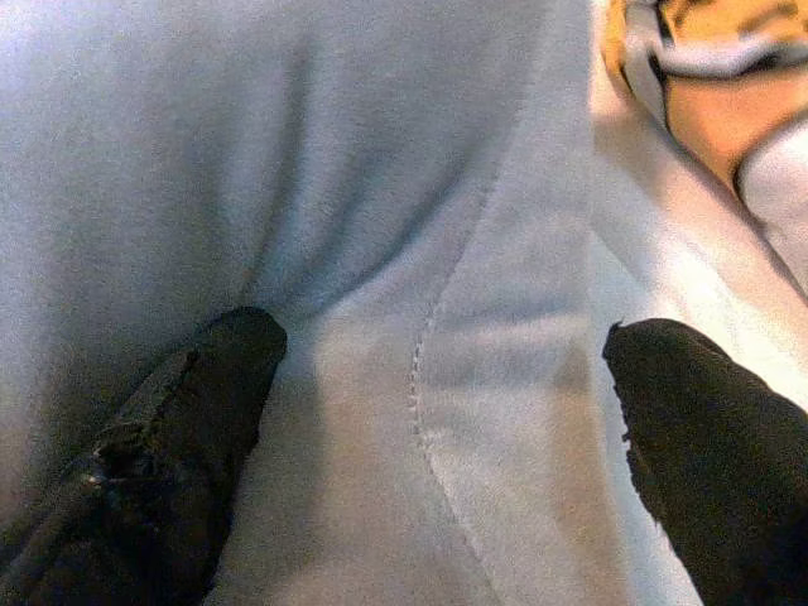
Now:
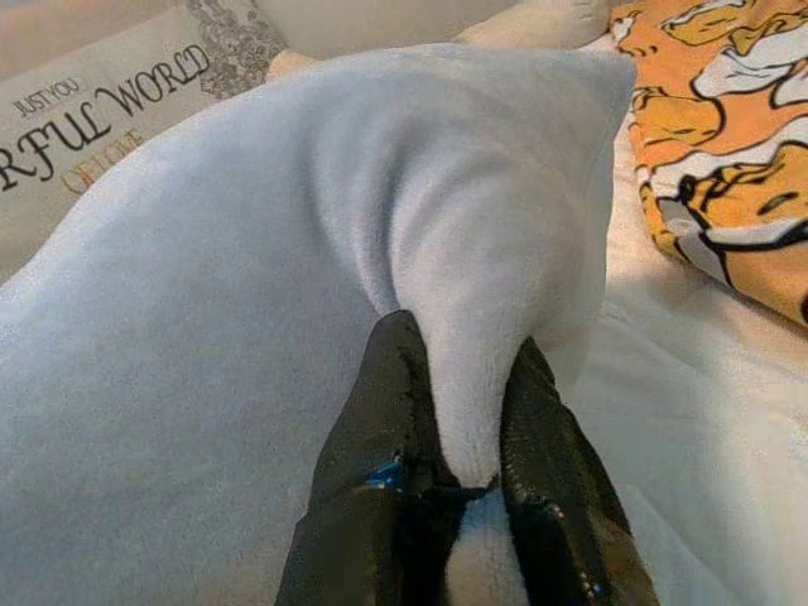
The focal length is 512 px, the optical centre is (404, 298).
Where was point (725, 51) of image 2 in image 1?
out of view
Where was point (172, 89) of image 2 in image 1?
out of view
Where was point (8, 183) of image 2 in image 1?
out of view
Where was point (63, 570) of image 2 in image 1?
out of view
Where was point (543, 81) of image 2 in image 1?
out of view
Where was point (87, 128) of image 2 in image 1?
out of view
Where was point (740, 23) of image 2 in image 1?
out of view
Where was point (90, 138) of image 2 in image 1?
out of view
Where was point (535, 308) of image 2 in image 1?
moved
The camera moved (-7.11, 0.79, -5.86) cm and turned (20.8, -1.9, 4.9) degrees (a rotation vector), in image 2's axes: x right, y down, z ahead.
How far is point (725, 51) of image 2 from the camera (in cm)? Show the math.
In image 1: out of view, so can't triangulate
Depth: about 64.0 cm
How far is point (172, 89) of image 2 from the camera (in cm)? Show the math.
In image 1: out of view, so can't triangulate
Depth: about 100.6 cm
